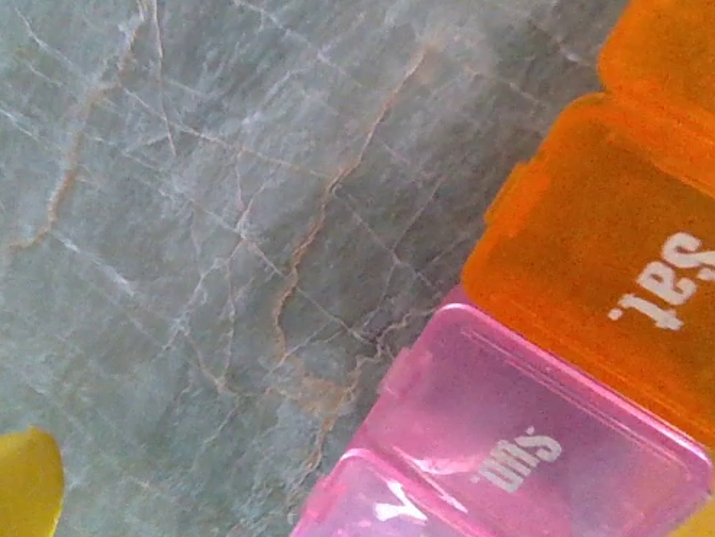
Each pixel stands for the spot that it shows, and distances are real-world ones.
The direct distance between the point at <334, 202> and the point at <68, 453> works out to 10 centimetres.
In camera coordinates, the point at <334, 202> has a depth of 10 centimetres.
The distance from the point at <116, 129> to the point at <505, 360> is 8 centimetres.
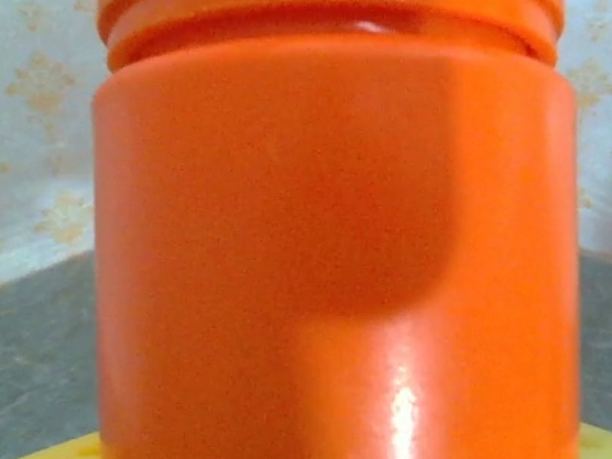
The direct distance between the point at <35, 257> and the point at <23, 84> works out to 15 centimetres.
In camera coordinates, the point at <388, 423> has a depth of 5 centimetres.
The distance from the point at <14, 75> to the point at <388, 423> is 53 centimetres.
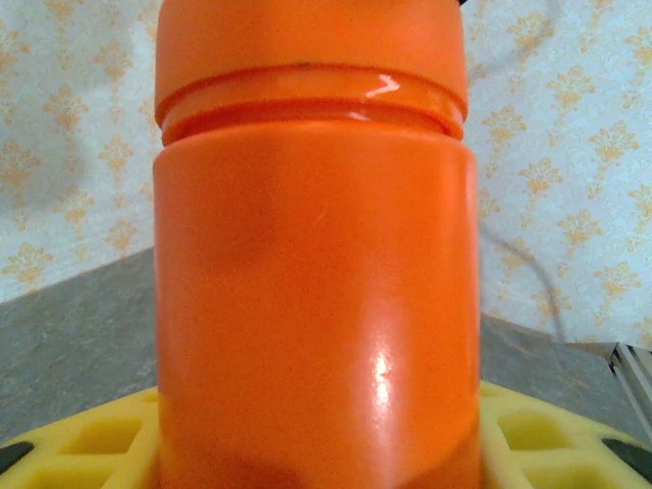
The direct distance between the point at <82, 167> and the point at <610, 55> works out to 71 centimetres.
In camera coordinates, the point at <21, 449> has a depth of 6 centimetres.
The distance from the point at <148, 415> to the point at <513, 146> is 63 centimetres.
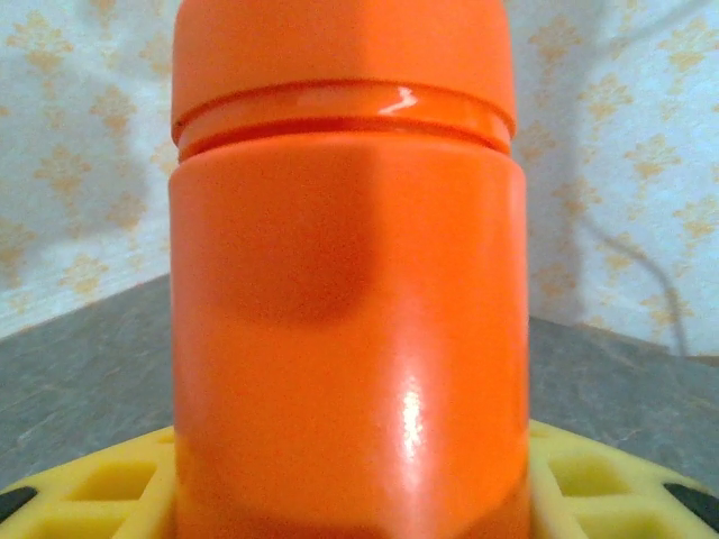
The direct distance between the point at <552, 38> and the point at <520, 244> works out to 60 centimetres.
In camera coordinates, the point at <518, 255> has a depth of 6 centimetres.
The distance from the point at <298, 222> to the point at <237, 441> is 3 centimetres.
